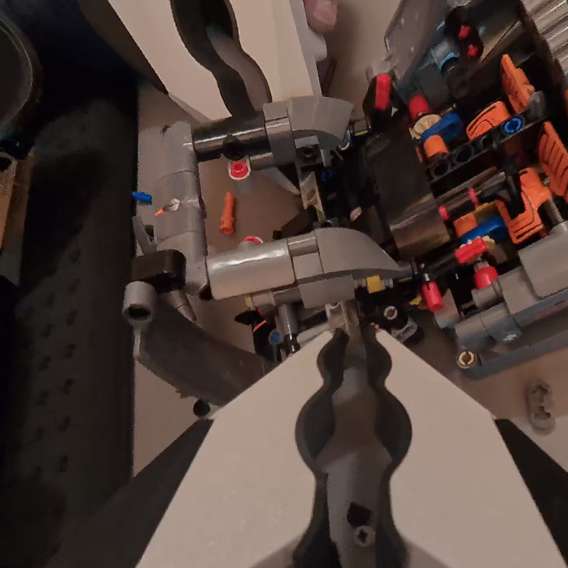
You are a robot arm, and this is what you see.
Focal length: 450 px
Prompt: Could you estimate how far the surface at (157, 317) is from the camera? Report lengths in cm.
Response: around 13.3 centimetres

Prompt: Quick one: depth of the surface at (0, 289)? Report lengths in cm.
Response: around 33.8 centimetres

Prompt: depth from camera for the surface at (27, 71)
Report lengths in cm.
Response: around 28.4 centimetres

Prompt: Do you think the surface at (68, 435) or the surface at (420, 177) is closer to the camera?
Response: the surface at (420, 177)

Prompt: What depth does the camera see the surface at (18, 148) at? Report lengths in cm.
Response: around 32.2 centimetres

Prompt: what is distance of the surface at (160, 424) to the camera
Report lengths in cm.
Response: around 24.2 centimetres

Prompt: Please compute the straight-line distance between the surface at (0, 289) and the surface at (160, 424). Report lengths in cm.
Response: around 16.6 centimetres

